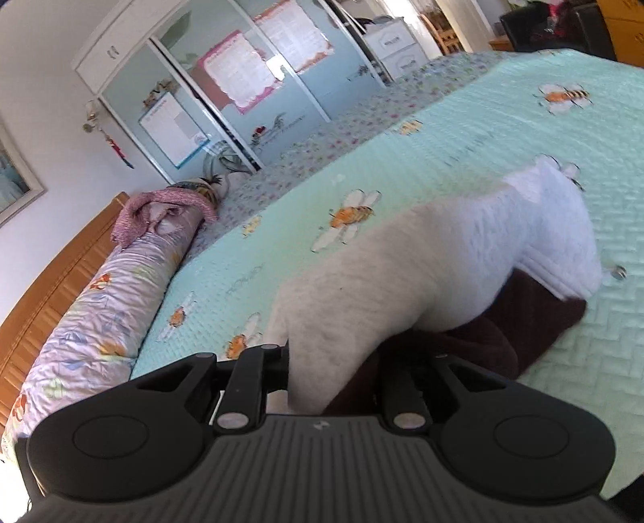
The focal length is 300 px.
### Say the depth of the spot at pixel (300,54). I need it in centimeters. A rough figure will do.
About 187 centimeters from the camera.

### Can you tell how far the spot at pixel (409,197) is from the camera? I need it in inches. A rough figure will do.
I'd estimate 19 inches.

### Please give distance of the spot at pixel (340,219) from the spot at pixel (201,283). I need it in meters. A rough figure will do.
About 0.49 meters, straight-line.

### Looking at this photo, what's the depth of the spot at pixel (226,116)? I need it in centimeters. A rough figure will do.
The depth is 210 centimeters.

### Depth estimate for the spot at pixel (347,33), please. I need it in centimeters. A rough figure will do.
178 centimeters, roughly.

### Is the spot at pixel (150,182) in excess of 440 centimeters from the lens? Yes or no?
no

